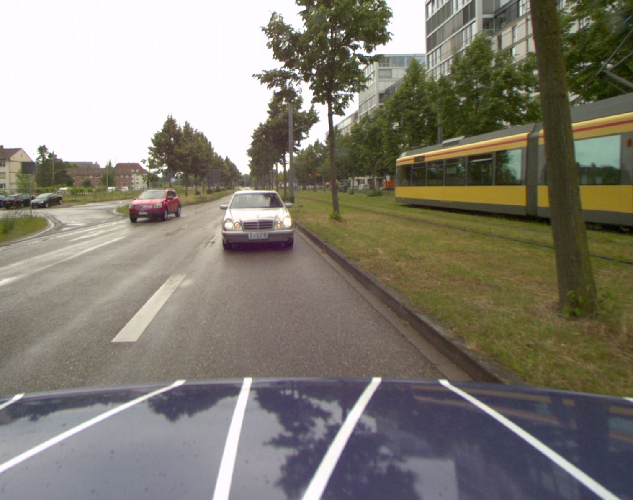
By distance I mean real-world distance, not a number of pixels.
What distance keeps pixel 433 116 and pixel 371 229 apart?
2282 cm

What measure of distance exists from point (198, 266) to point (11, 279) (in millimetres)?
3656

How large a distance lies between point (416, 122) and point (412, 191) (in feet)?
39.3

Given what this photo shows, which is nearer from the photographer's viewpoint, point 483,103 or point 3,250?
point 3,250

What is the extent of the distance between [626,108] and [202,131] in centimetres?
6785

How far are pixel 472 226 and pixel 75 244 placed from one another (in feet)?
42.3

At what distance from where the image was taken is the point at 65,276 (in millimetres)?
6982

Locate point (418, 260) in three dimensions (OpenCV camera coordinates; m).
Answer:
(1.84, 0.15, 7.85)

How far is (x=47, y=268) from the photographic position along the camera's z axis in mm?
7577

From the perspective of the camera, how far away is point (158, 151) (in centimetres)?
3823

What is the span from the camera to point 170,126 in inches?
1548

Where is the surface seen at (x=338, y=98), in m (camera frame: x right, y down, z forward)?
(0.74, -5.54, 13.61)

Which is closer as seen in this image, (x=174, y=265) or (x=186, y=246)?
(x=174, y=265)

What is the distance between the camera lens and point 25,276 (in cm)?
692

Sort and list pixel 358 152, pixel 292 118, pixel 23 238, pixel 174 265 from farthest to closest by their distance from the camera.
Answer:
pixel 358 152, pixel 292 118, pixel 23 238, pixel 174 265

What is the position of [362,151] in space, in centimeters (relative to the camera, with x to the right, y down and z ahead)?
(537, -1199, 4685)

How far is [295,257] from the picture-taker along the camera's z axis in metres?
8.88

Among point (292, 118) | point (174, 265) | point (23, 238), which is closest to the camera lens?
point (174, 265)

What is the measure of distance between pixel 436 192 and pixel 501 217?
329cm

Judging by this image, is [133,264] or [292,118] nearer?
[133,264]

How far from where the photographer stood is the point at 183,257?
357 inches

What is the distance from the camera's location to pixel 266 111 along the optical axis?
1219 inches

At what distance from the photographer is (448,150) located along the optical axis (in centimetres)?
1822
